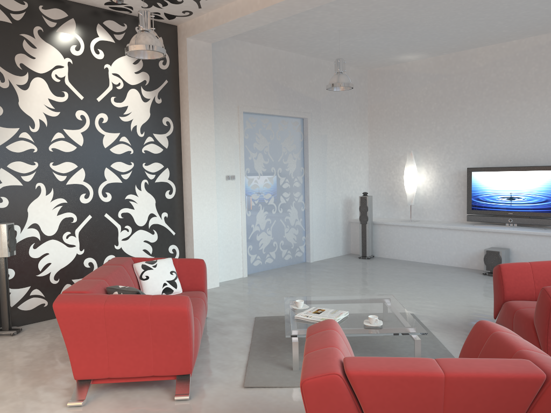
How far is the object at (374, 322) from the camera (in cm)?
389.6
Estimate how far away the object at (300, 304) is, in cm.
442.2
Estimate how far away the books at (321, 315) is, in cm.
413.8
